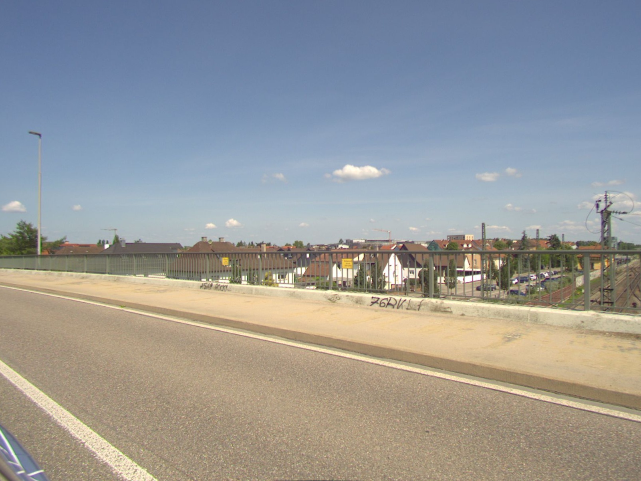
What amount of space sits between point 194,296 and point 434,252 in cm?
652

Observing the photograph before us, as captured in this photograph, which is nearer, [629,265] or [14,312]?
[629,265]

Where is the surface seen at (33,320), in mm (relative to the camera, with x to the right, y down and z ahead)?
(-6049, 1640, 8402)

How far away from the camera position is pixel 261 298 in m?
10.2

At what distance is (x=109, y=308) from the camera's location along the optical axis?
1003 centimetres

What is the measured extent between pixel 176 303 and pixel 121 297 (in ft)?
7.95

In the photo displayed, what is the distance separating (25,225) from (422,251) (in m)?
41.3

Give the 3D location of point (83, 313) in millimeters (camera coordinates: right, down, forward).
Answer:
(-5522, 1651, 9326)

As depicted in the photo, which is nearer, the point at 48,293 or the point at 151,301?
the point at 151,301

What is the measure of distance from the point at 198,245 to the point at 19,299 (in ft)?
148

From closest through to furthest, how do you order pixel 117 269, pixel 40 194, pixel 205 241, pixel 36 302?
pixel 36 302
pixel 117 269
pixel 40 194
pixel 205 241

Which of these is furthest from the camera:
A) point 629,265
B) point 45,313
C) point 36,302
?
point 36,302

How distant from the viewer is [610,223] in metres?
20.1

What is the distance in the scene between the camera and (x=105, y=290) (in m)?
13.5

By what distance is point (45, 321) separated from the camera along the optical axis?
8480 millimetres

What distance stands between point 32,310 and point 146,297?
2692 mm

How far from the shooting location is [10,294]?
14478mm

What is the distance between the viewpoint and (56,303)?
11338 mm

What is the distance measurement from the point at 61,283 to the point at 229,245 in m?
44.3

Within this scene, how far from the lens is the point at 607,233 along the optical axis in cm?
2032

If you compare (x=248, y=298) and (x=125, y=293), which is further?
(x=125, y=293)

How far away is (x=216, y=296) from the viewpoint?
1091cm

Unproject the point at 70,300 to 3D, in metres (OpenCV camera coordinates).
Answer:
(-7.44, 1.73, 11.90)
